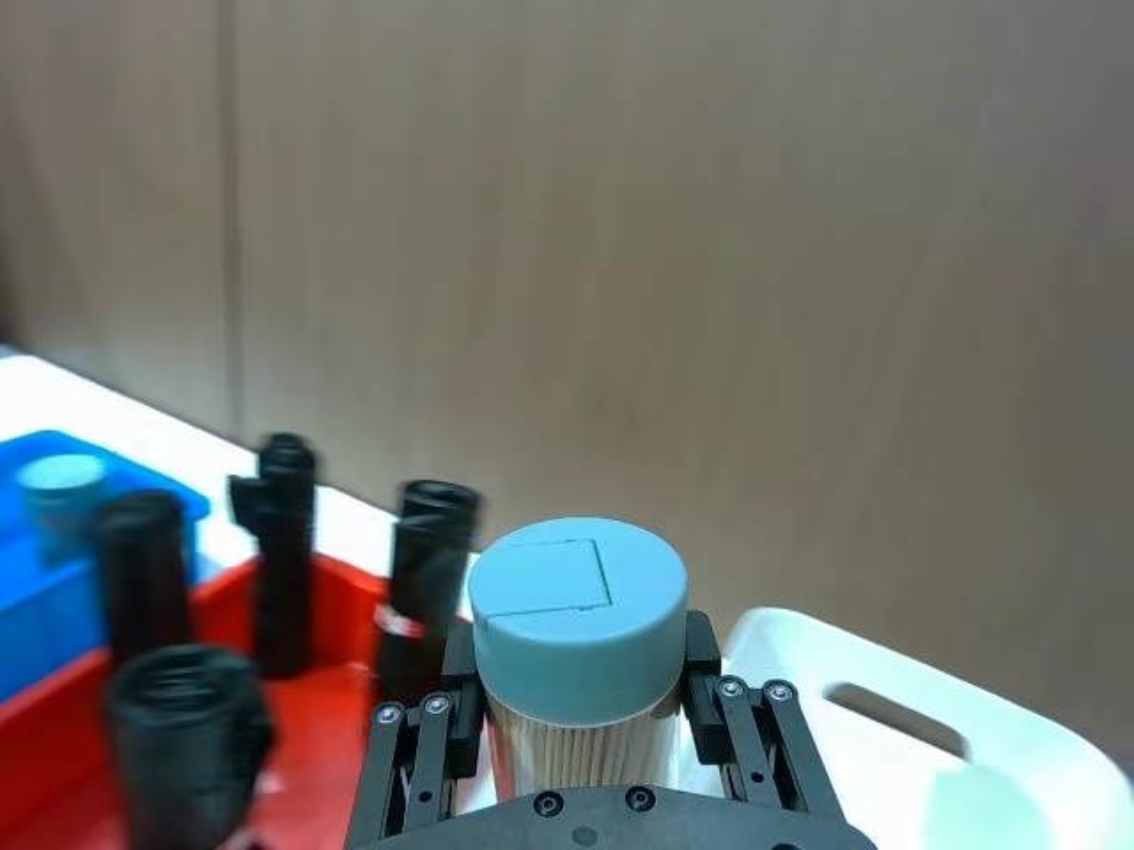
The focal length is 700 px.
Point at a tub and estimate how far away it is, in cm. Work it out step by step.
Position in the image: (583, 611)
Endpoints: (479, 663), (684, 644)
Size in the image = sqrt((684 - 479)^2 + (663 - 644)^2) = 206 px
Actual size ≈ 4.0 cm
Distance from the camera = focal length * actual size / size in the image = 700 * 4.0 / 206 = 13.6 cm
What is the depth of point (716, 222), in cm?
43.5
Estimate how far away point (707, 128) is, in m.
0.419
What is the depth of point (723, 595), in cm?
52.9
